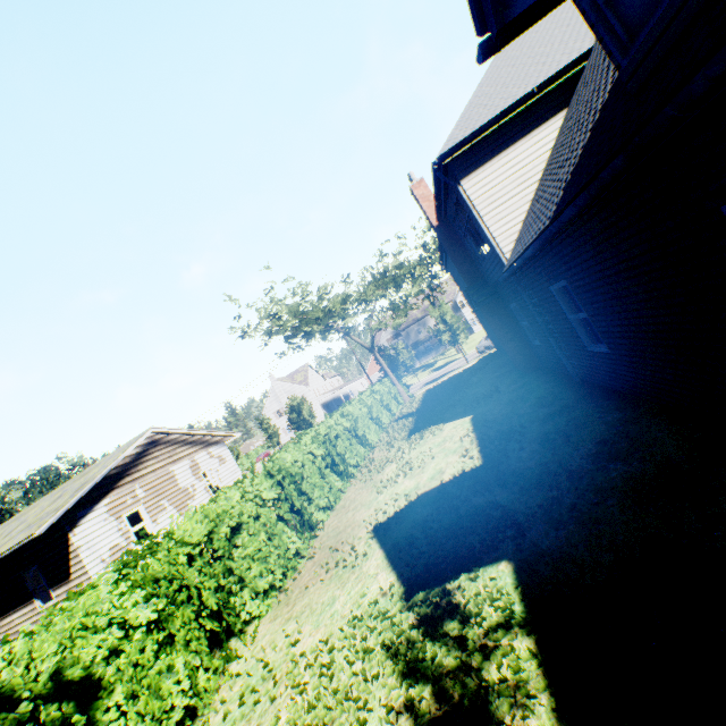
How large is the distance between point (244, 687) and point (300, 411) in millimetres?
37689

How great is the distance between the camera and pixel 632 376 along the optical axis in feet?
21.0

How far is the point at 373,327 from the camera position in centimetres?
2903

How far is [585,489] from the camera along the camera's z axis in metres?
5.07

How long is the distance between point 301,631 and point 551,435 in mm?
5765

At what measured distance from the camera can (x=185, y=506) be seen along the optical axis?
60.2 feet

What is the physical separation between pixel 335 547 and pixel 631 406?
674cm

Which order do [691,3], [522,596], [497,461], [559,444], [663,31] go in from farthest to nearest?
[497,461] → [559,444] → [522,596] → [663,31] → [691,3]

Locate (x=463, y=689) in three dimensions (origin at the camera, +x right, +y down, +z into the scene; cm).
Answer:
(92, 300, 334)

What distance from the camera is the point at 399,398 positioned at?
2966 centimetres

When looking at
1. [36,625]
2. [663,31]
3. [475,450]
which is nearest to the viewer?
[663,31]

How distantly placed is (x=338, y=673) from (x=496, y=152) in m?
11.3

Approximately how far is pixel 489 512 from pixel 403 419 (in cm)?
1396

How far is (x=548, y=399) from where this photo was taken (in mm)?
9359

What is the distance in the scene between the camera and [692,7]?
2543 millimetres

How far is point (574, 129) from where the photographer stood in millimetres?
6426

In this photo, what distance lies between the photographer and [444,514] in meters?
6.89

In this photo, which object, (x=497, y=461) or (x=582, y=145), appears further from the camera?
(x=497, y=461)

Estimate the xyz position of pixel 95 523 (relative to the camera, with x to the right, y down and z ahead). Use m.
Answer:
(-10.59, 6.36, 14.39)

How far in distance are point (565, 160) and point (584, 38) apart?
627cm

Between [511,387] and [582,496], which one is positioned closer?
[582,496]

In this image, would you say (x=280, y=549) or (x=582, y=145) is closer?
(x=582, y=145)

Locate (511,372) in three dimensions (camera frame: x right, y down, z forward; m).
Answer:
(6.18, 0.40, 15.16)
